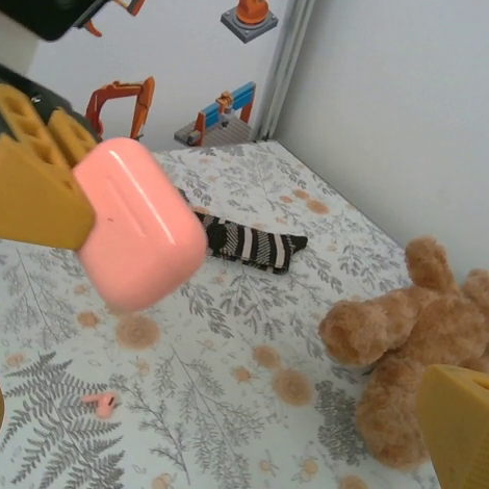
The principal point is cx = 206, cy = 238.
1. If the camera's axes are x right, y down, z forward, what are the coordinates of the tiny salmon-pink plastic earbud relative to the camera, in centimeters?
(-9.4, 14.8, 36.8)
